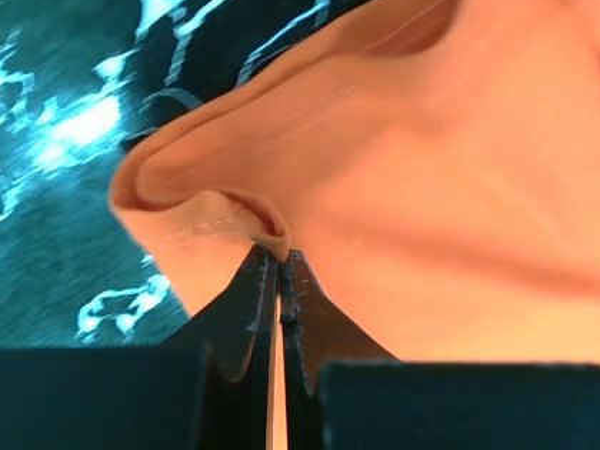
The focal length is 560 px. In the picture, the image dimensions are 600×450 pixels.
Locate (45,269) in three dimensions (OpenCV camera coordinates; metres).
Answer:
(-0.079, 0.014, 0.170)

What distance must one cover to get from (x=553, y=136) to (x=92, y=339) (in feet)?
0.55

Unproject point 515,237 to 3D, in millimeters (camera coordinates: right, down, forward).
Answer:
(77, 4, 200)

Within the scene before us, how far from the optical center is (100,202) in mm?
162

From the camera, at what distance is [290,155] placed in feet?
0.54

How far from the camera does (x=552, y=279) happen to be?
0.22m

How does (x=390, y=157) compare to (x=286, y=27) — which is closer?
(x=286, y=27)

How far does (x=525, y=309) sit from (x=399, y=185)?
0.09 meters

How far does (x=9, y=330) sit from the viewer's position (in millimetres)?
181

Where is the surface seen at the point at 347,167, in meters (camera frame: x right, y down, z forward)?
(0.015, -0.018, 0.170)

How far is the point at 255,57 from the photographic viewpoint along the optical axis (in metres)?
0.15

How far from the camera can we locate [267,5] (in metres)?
0.14

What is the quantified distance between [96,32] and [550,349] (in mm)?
216

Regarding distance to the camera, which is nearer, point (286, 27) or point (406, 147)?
point (286, 27)

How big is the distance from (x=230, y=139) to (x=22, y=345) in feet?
0.33

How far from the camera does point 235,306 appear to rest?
0.10 meters

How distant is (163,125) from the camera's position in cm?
15.2

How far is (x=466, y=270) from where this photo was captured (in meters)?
0.20

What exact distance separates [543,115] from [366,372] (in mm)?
163

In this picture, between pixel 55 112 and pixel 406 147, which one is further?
pixel 406 147

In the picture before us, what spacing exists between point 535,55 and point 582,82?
0.068 ft
